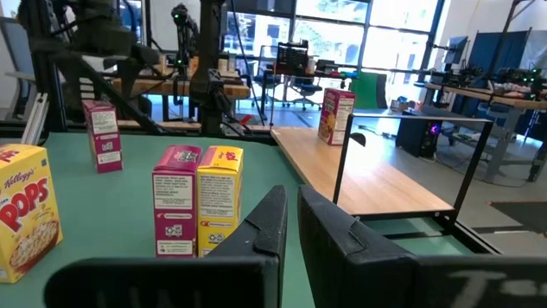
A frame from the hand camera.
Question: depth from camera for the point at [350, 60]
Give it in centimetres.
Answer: 379.8 cm

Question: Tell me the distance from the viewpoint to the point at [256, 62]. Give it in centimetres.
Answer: 334.9 cm

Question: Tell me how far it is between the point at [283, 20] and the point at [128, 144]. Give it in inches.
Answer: 127.7 in

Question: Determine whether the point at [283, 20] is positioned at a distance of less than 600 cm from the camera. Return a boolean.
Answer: True

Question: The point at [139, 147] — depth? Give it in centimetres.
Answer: 60.4 cm

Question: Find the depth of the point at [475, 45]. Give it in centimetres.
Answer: 320.4 cm

